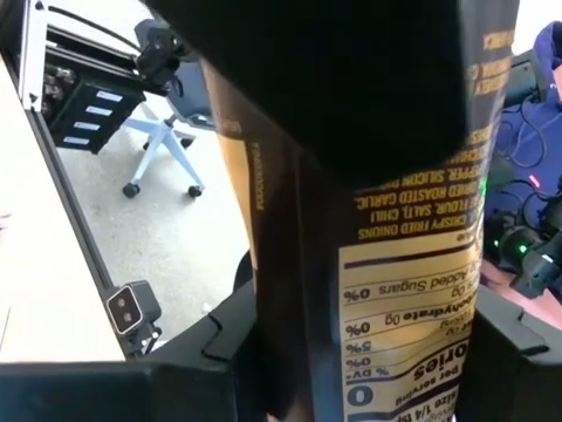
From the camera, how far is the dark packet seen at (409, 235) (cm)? 5.8 cm
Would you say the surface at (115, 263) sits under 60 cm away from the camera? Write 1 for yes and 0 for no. 0
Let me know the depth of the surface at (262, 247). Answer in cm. 6.2 cm
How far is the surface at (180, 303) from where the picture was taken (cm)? 158.8 cm
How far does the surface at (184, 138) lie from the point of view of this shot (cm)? 215.2 cm
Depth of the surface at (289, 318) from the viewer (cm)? 6.4 cm
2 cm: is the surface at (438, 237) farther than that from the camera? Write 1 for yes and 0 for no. 1
